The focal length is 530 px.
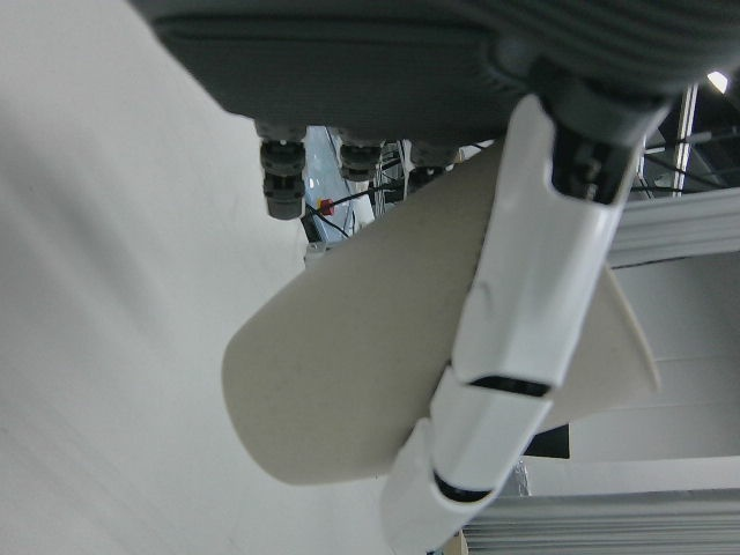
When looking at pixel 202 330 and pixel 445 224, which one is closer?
pixel 445 224

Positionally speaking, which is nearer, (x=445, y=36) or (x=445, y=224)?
(x=445, y=36)

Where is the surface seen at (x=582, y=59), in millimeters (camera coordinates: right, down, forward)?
(25, -26, 64)

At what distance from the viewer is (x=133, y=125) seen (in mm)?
355

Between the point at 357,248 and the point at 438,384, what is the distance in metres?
0.036

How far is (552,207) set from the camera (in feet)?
0.246

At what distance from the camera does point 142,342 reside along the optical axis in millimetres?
322

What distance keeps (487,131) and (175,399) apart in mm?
304

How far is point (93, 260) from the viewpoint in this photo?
29.5 cm

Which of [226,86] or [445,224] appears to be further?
[445,224]

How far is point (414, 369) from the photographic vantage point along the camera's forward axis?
112mm

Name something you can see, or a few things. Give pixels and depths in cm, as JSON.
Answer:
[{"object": "cup", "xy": [346, 380], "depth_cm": 11.7}]

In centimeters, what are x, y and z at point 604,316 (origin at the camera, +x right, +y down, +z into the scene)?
(4.7, 0.8, 10.7)

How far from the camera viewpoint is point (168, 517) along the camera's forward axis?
1.037 ft

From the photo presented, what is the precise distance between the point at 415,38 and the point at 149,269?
30.6 centimetres

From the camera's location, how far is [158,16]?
7.7 cm

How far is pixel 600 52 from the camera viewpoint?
0.204ft

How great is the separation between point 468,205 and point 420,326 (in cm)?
2.7
